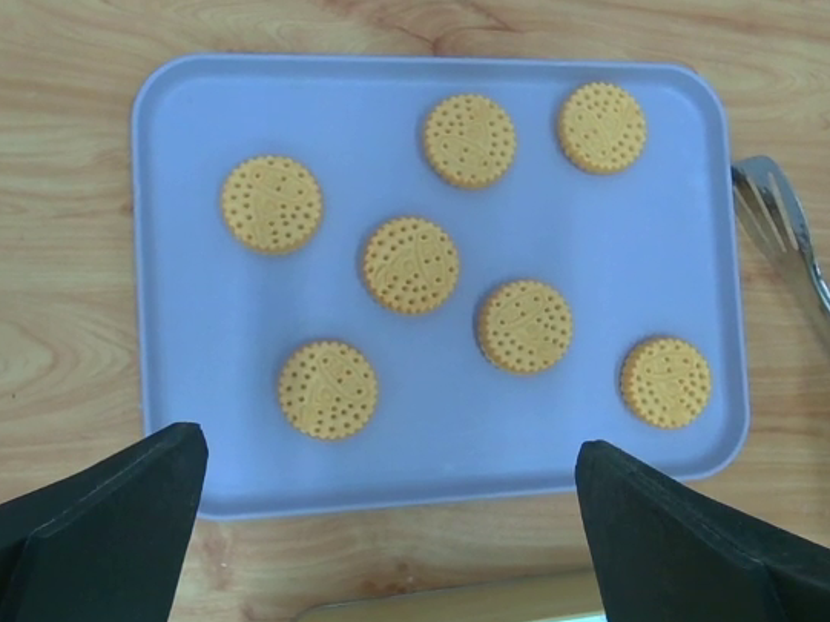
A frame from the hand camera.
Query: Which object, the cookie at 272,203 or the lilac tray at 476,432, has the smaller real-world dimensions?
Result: the cookie
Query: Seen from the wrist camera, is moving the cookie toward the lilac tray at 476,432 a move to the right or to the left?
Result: right
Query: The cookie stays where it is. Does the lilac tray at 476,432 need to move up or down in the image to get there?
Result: up
